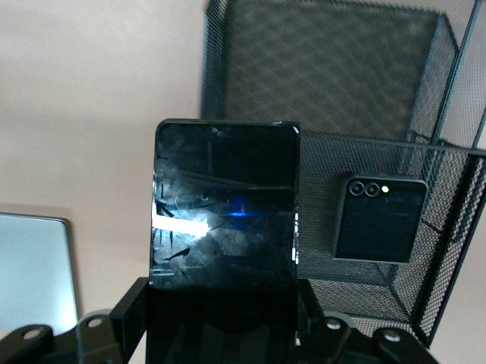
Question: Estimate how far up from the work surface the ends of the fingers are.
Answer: ~9.8 inches.

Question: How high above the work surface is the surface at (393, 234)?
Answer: ~5.7 inches.

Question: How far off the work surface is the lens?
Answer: ~15.2 inches.

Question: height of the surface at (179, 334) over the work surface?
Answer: ~10.8 inches.

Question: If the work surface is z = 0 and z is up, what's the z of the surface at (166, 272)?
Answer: ~10.4 inches.

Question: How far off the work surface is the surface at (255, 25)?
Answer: ~0.0 inches.

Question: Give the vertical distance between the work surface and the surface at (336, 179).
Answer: ~5.2 inches.

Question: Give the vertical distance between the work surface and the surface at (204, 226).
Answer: ~10.1 inches.

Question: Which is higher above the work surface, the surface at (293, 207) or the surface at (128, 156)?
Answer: The surface at (293, 207).

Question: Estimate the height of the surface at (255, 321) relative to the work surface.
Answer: ~10.7 inches.

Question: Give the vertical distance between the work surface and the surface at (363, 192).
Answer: ~5.6 inches.

